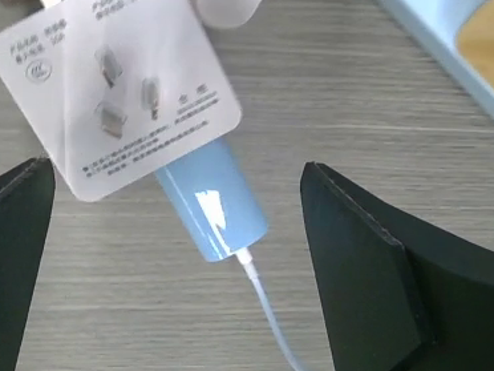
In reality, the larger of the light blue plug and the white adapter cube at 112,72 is the white adapter cube.
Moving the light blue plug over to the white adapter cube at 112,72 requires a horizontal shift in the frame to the left.
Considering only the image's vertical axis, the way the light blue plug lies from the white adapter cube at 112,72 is down.
